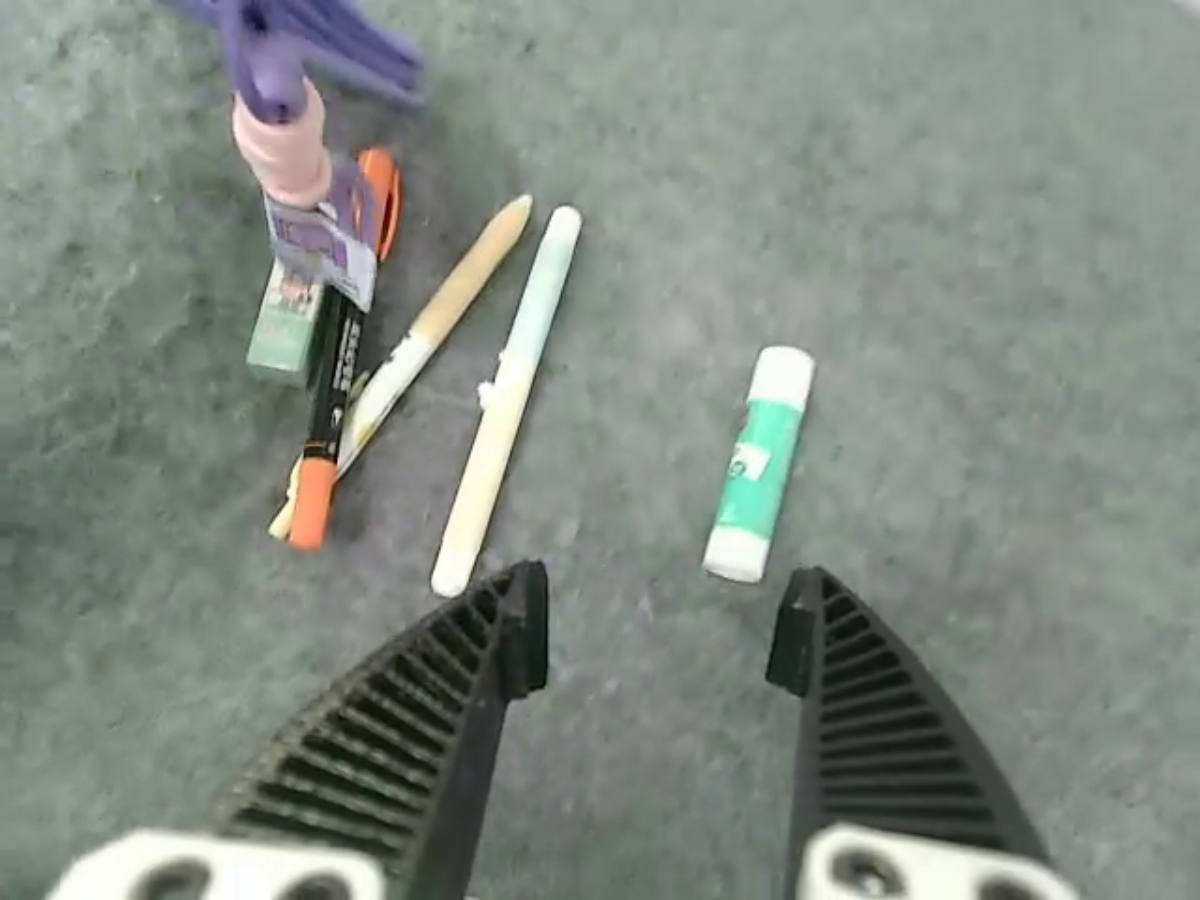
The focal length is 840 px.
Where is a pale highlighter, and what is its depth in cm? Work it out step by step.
Location: (503, 402)
Endpoints: (441, 595), (562, 206)
Size in the image = sqrt((562 - 441)^2 + (595 - 206)^2) = 407 px
True size ≈ 14.4 cm
Depth = focal length * true size / size in the image = 840 * 14.4 / 407 = 29.7 cm
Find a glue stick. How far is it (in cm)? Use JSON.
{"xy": [760, 464], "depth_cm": 28.1}
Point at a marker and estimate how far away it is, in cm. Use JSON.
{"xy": [334, 385], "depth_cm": 25.9}
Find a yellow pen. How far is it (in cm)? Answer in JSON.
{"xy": [452, 310], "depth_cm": 28.5}
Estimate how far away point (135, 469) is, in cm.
25.7
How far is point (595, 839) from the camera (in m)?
0.256
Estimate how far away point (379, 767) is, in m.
0.091
